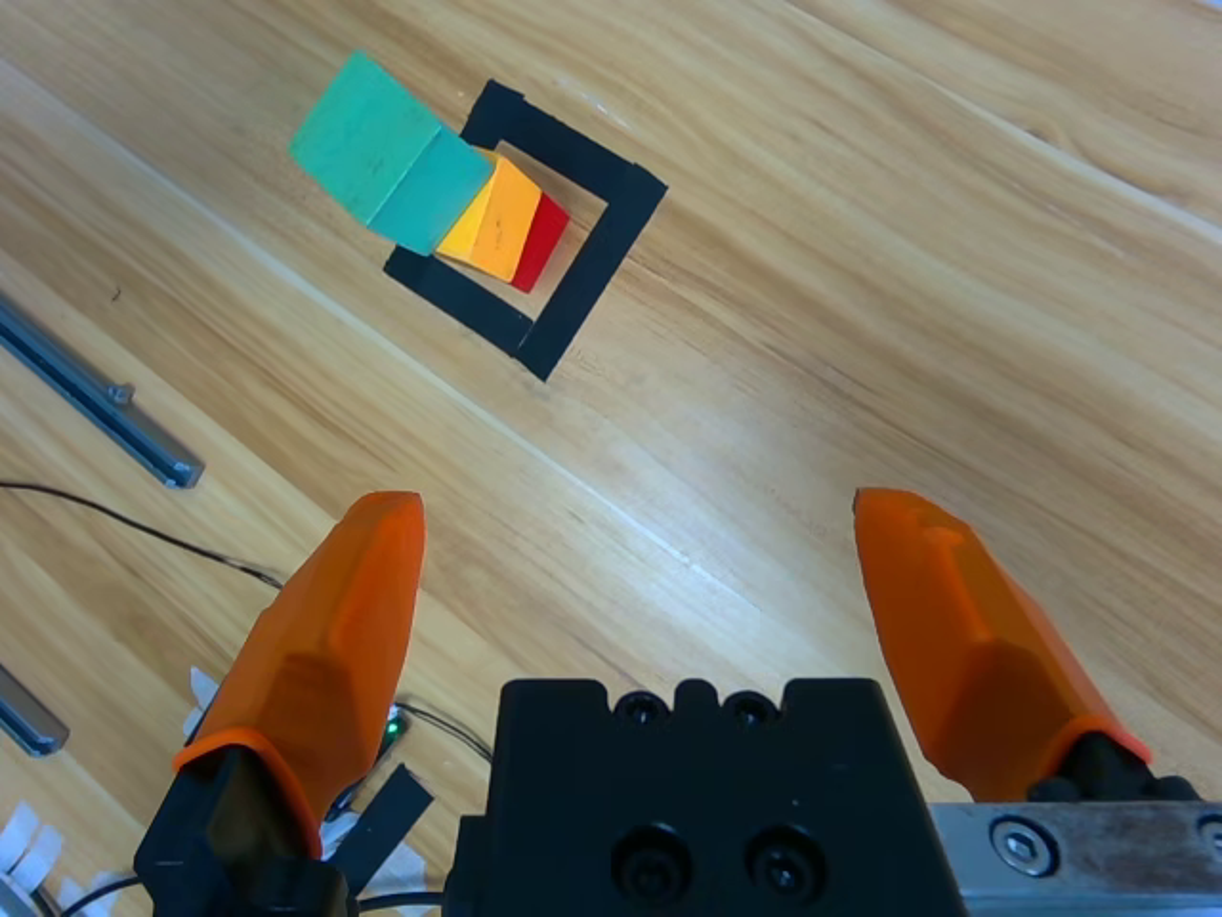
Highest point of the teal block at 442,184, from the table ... 11.4 cm.
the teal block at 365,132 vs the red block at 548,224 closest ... The teal block.
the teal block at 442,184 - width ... 3.8 cm.
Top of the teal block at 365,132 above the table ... 12.1 cm.
